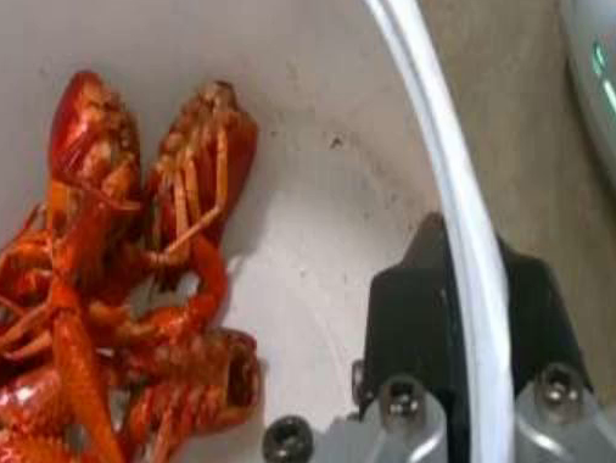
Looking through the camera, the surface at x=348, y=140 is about 8.1 inches away.
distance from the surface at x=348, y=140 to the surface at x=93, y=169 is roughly 3.8 inches
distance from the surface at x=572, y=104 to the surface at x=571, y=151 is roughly 2.0 inches
